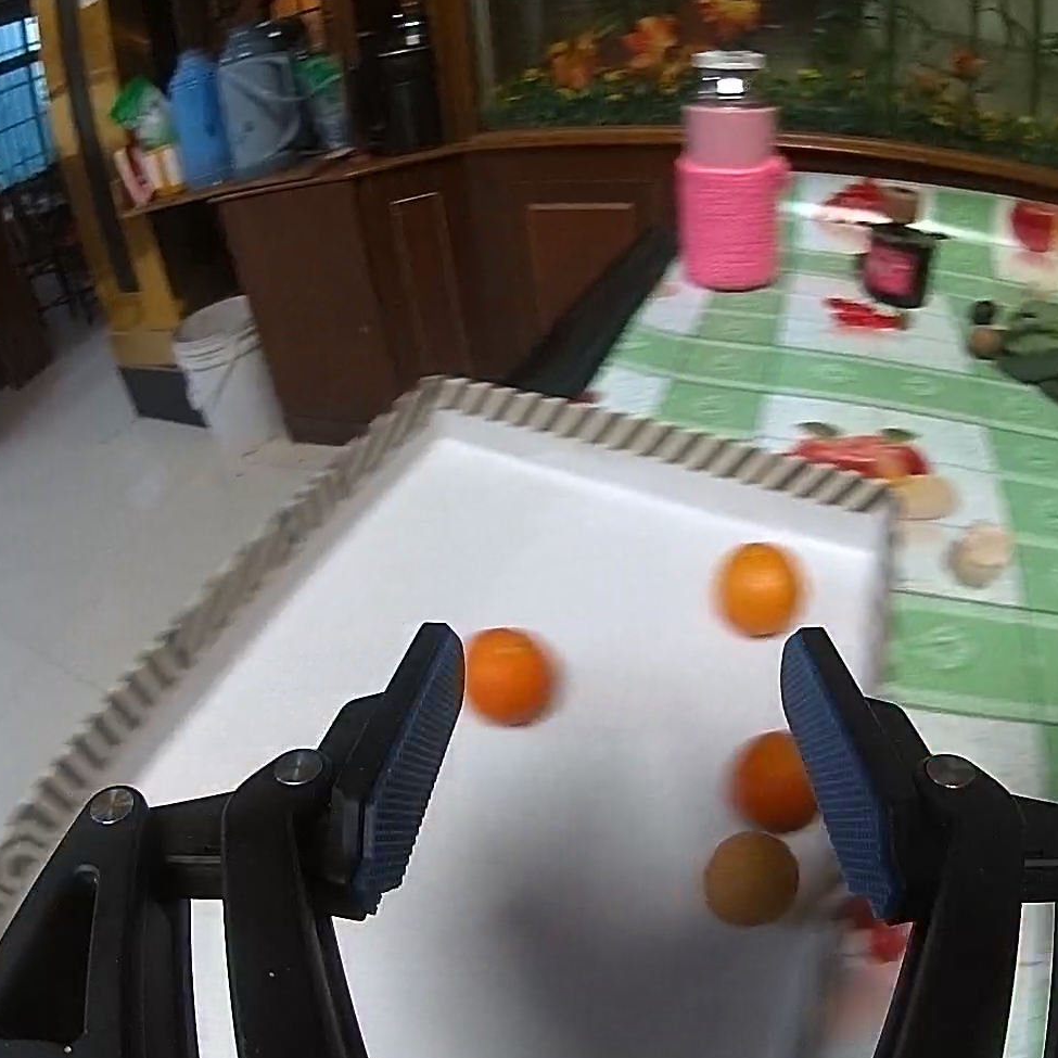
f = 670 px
1. Is the pink container at (727, 209) lost if only the left half of the frame is kept?
[1] no
[2] yes
2
2. Suppose a fan blew on the dark jar from the side that faces the centre of the picture. Which way would it get pushed, left or right?
[1] left
[2] right
2
3. Which would you need a smaller bag to carry, the pink container at (727, 209) or the orange at (757, 587)?
[1] the orange
[2] the pink container
1
4. Would someone be mistaken to describe the orange at (757, 587) as smaller than the pink container at (727, 209)?
[1] no
[2] yes
1
